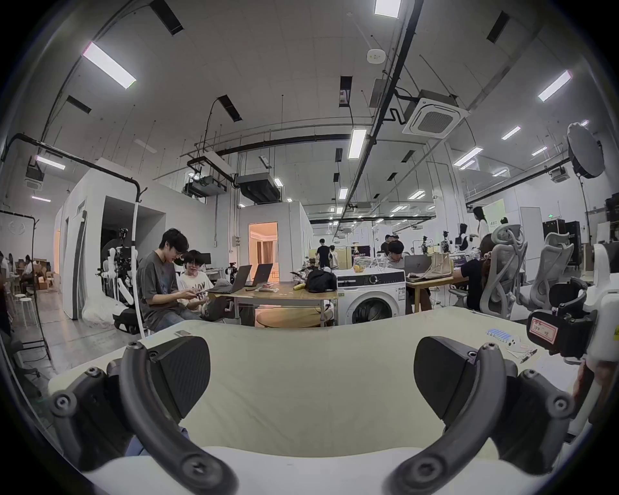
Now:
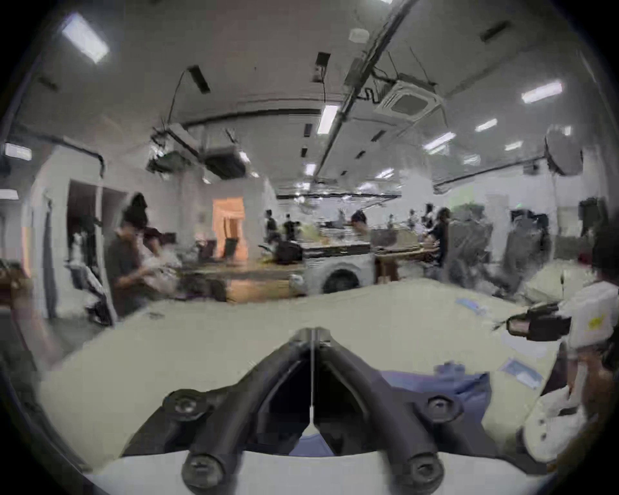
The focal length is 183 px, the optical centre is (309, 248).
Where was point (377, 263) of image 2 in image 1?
[410, 291]
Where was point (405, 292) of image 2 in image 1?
[438, 322]
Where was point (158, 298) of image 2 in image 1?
[188, 317]
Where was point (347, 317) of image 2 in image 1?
[377, 349]
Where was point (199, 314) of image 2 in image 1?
[228, 336]
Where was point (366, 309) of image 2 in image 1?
[396, 341]
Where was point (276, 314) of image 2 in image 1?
[305, 342]
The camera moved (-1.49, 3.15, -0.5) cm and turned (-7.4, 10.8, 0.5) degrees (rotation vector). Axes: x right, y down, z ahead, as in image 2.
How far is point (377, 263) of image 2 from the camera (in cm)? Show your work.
In image 1: (410, 291)
Lens distortion: too large to triangulate
Estimated depth ≈ 152.7 cm
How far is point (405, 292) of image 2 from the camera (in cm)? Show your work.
In image 1: (438, 322)
Lens distortion: too large to triangulate
Estimated depth ≈ 101.7 cm
